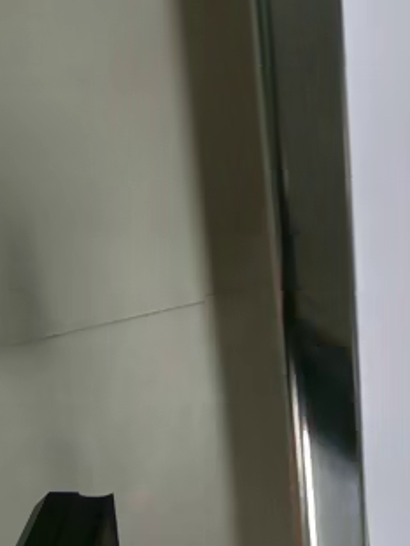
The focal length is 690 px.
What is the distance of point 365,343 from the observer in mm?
146

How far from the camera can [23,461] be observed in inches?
5.43

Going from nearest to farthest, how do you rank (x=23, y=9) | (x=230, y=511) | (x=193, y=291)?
1. (x=23, y=9)
2. (x=193, y=291)
3. (x=230, y=511)

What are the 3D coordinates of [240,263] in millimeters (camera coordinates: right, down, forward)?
(7, -2, 132)

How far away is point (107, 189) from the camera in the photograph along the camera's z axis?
120 millimetres

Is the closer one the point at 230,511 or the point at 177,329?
the point at 177,329

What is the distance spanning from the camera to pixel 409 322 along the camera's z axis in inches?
5.80

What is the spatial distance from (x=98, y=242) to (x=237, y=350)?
1.42 inches

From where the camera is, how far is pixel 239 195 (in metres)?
0.13

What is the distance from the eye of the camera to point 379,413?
0.508 ft

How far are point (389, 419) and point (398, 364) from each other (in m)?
0.01

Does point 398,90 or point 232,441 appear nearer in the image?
point 398,90

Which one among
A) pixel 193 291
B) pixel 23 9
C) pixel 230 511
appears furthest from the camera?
pixel 230 511

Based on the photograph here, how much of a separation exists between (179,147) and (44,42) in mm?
28

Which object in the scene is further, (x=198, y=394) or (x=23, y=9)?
(x=198, y=394)

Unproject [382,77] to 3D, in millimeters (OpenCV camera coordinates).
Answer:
(33, -36, 123)

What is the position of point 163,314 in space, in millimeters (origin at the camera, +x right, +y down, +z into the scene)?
(-7, 7, 132)

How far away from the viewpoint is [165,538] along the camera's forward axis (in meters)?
0.15

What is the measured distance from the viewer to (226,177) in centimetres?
12.4

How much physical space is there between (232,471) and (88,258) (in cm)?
5.8

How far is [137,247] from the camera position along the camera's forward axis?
0.412 feet

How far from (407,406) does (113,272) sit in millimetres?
75
